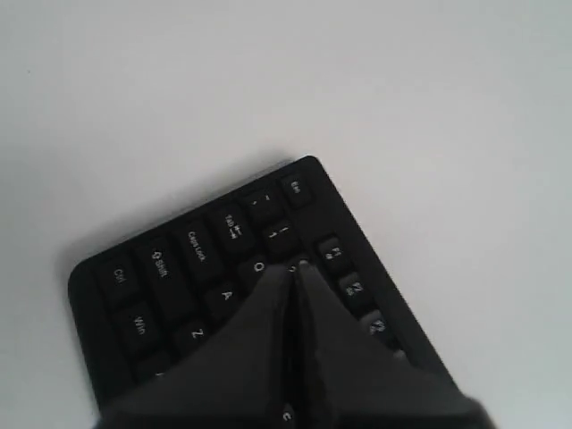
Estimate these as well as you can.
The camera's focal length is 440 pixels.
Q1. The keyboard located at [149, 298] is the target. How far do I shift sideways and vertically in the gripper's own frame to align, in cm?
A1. Left by 6.3 cm / down by 4.1 cm.

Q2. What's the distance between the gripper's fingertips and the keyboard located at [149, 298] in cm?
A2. Around 10.6 cm.

